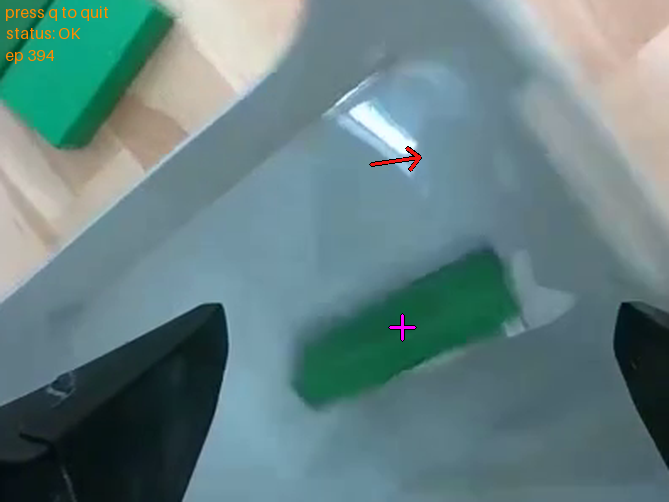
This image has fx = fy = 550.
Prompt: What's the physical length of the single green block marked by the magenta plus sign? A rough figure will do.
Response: About 8 centimetres

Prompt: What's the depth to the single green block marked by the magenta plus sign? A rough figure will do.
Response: About 17 centimetres

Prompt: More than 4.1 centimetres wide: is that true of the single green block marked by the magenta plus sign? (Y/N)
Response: N

